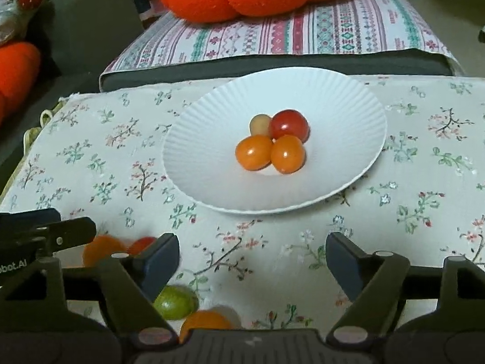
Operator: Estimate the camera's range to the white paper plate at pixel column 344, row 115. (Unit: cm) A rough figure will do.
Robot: 32 cm
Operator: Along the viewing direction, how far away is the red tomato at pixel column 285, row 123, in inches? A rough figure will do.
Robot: 12 in
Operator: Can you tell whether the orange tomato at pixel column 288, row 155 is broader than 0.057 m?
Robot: No
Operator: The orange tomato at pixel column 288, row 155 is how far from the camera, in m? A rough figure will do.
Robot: 0.29 m
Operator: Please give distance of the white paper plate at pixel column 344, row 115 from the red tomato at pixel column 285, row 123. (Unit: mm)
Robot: 61 mm
